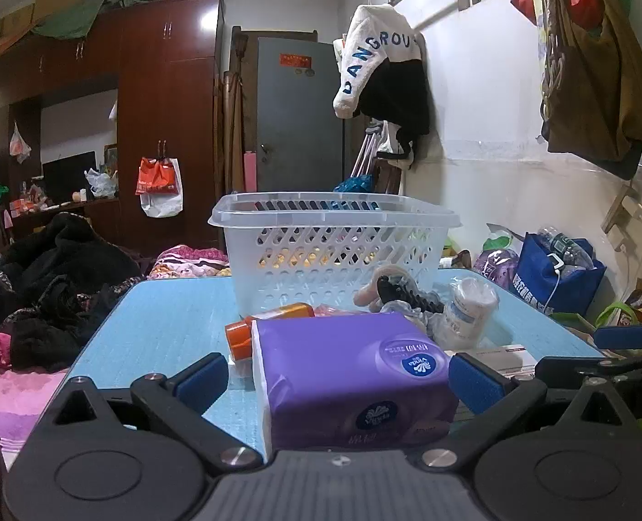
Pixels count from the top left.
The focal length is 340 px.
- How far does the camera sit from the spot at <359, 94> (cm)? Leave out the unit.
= 130.3
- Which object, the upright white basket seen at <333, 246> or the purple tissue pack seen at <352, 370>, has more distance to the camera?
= upright white basket
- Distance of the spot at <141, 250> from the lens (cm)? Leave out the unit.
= 236.2
